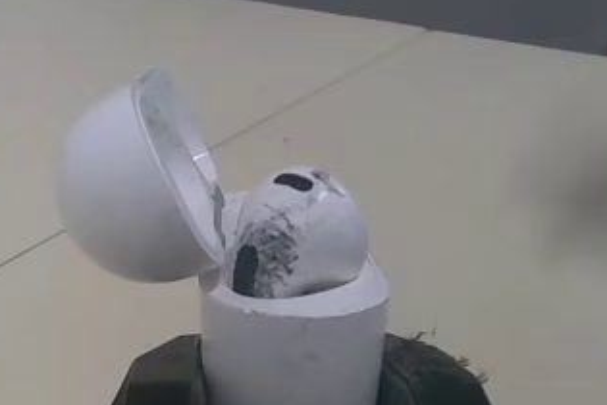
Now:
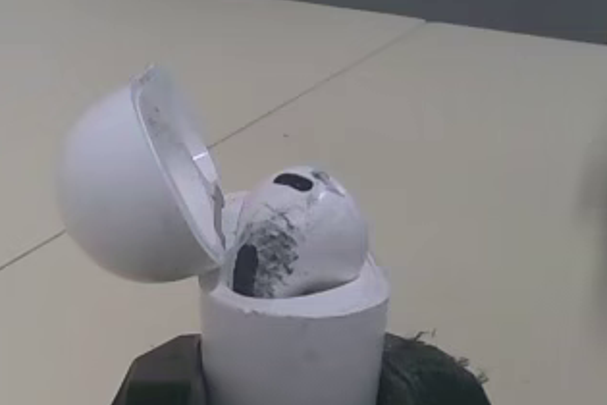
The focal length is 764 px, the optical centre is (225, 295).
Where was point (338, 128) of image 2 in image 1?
[337, 133]
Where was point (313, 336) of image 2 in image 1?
moved
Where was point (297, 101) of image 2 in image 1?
[297, 105]
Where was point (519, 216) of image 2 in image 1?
[517, 222]
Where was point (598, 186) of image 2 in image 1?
[596, 193]
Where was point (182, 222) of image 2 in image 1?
moved
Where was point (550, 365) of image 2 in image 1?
[547, 369]
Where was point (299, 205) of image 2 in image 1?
moved
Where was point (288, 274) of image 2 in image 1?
moved
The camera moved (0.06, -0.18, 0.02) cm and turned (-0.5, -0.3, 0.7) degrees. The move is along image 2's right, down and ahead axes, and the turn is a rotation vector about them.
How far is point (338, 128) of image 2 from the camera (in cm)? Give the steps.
In image 1: (337, 133)
Lens distortion: small
Corrected for the turn = (337, 133) rotated by (0.5, 0.3, -0.7) degrees = (339, 125)
Disparity in y = 125 - 128 = -3 px, too small to triangulate
Depth: about 40.0 cm
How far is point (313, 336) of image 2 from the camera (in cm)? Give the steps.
In image 1: it moved, so can't triangulate
Depth: about 7.3 cm
